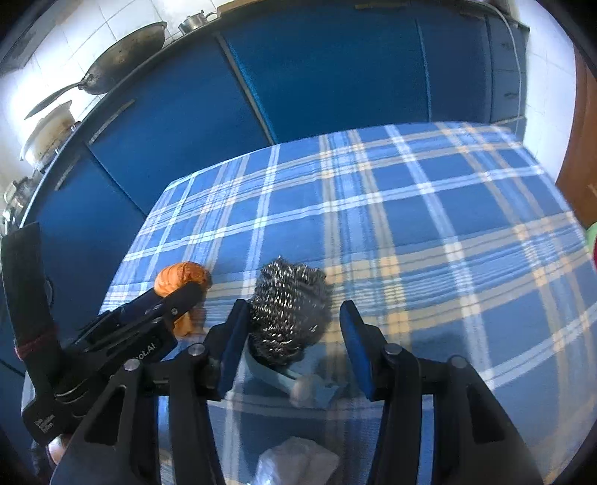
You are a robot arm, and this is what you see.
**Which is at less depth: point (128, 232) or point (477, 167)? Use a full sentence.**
In the depth comparison of point (128, 232) and point (477, 167), the closer one is point (477, 167).

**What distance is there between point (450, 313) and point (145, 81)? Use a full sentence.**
The distance from point (450, 313) to point (145, 81) is 56.9 cm.

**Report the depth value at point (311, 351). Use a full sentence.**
Point (311, 351) has a depth from the camera of 12.7 cm.

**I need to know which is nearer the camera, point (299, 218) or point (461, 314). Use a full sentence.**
Out of point (299, 218) and point (461, 314), closest to the camera is point (461, 314).

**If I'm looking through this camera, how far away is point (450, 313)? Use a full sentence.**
Point (450, 313) lies at roughly 10.8 cm from the camera.

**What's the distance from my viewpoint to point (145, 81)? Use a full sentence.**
Point (145, 81) appears at a camera distance of 29.1 cm.

